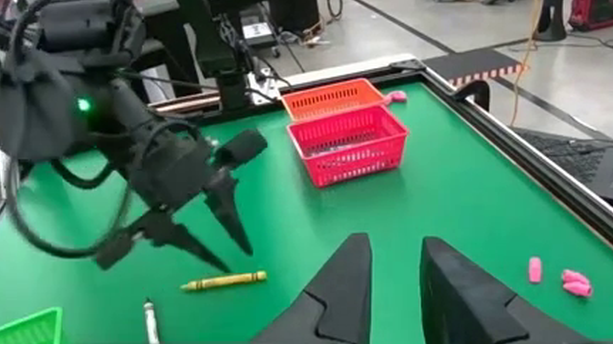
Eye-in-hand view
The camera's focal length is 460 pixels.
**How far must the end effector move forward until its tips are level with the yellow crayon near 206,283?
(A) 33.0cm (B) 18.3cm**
A

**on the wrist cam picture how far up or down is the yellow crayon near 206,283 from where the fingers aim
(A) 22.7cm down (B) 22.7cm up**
A

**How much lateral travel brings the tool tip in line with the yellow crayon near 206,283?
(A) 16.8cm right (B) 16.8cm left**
B

